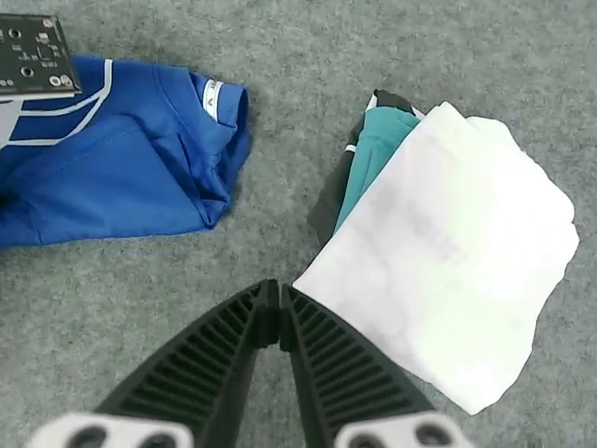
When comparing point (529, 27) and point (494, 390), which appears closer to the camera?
point (494, 390)

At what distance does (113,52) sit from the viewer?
0.304 meters

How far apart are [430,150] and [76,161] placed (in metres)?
0.238

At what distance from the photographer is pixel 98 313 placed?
28.5 centimetres

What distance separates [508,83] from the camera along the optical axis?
36.3cm

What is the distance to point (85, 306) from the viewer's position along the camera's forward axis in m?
0.284

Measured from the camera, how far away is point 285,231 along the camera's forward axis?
12.36 inches

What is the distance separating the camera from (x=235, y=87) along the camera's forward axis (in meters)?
0.287

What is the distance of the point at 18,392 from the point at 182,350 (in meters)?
0.247

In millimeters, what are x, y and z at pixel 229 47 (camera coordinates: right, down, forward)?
(-60, -135, 320)

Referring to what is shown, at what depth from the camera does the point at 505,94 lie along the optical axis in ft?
1.185

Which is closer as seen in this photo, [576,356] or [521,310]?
[521,310]

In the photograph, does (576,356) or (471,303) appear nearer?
(471,303)

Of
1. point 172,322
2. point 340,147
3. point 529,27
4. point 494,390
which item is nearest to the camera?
point 494,390

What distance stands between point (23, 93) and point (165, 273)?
0.148 metres

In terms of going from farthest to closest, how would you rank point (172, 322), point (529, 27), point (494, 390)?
point (529, 27) → point (172, 322) → point (494, 390)

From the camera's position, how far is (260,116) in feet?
1.047

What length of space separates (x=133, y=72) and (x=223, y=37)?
0.073 metres

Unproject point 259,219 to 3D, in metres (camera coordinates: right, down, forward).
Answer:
(-0.035, -0.003, 0.311)

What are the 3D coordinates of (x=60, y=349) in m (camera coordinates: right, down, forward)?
(-0.163, 0.083, 0.278)

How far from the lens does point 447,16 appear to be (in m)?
0.359

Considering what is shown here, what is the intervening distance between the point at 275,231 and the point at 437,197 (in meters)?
0.118

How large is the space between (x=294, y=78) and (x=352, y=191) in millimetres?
104
